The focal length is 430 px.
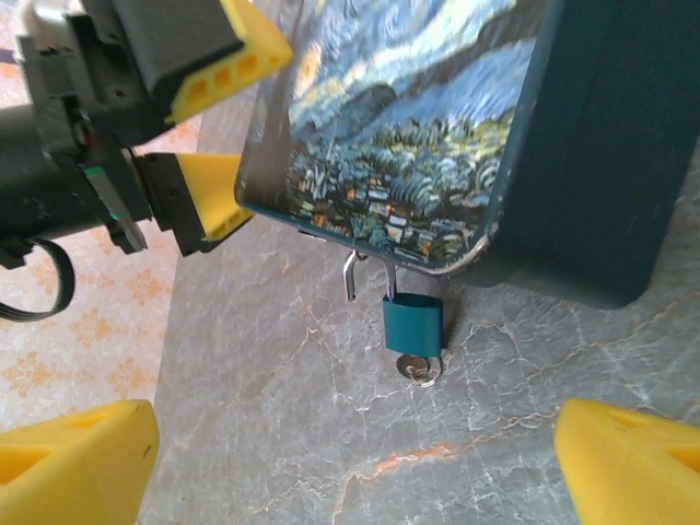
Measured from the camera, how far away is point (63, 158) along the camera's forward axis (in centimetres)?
14.3

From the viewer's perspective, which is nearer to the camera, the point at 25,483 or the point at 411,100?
the point at 25,483

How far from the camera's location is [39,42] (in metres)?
0.158

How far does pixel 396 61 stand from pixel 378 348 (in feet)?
0.465

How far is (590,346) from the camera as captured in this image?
0.437 ft

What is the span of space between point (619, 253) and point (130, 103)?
150 mm

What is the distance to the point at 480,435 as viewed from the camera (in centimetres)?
15.9

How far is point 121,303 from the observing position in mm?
652

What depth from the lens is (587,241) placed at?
3.99 inches

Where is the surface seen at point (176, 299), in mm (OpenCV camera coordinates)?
(-256, 58, 614)

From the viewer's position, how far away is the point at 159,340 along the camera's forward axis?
672 mm

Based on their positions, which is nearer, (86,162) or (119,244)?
(86,162)

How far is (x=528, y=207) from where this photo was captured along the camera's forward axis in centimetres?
8.4

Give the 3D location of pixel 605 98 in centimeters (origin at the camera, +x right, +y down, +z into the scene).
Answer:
(5.5, -3.5, 9.3)

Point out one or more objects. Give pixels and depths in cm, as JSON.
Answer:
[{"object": "padlock", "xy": [412, 322], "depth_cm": 17.4}, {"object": "key", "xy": [418, 369], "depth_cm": 19.1}]

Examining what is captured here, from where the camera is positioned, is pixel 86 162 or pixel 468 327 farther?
pixel 468 327

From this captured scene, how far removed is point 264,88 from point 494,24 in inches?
5.66

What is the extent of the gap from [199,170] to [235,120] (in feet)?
1.033
